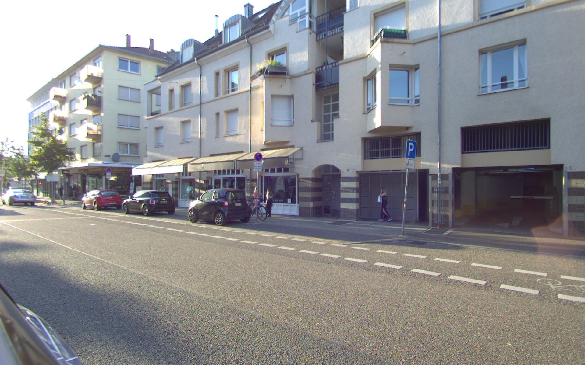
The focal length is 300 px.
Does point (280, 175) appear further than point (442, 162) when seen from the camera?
Yes

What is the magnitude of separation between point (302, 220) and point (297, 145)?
12.7 ft

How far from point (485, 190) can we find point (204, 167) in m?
17.4

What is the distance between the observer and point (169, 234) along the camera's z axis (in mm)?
10195

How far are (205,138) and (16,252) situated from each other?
15002mm

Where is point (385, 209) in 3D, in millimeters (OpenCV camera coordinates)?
(4464, 1227, 13842)

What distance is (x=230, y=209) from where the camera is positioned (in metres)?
12.9

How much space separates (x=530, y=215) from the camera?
16028 millimetres

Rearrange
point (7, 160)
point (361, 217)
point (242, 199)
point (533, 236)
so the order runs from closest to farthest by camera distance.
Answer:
point (533, 236) < point (242, 199) < point (361, 217) < point (7, 160)

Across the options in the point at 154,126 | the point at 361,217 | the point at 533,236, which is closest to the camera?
the point at 533,236

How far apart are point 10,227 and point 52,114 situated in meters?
43.0

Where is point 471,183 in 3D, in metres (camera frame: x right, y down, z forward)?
(9.25, 0.11, 15.33)

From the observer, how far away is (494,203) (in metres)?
19.4

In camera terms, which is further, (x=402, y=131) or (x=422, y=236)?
(x=402, y=131)

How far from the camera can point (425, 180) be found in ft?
47.3

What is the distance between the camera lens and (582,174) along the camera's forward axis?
934 centimetres

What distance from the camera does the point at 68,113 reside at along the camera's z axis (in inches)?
1569

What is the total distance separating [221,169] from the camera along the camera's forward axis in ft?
59.0

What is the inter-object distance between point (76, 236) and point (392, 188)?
41.5 ft

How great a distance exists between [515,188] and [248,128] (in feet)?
62.6

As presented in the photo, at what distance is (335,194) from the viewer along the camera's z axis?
53.6ft

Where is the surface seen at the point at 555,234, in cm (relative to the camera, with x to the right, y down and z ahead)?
(878, 169, 997)
